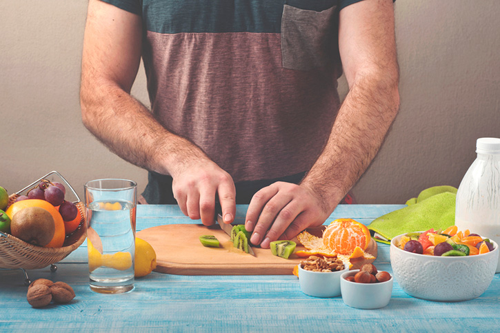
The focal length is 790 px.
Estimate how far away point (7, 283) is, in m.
1.028
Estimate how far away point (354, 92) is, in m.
1.525
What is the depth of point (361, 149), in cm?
144.9
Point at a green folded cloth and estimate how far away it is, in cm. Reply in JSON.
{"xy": [418, 214], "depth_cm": 127.8}
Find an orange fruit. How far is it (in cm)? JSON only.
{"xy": [50, 209], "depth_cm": 101.9}
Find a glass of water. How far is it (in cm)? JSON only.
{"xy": [110, 234], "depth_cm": 99.8}
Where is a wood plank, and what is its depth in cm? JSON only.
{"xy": [219, 259], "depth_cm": 109.9}
